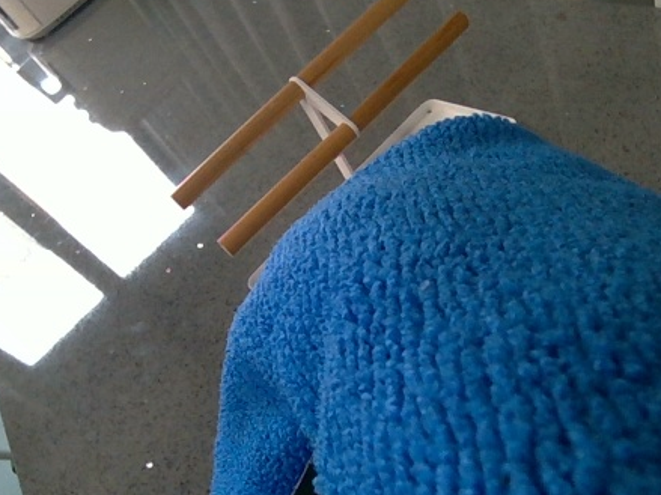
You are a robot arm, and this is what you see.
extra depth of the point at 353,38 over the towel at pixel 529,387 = 14.4 inches
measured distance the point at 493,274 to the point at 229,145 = 14.3 inches
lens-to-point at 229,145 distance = 16.2 inches
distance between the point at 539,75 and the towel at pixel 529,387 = 21.1 inches
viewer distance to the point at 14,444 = 21.5 inches
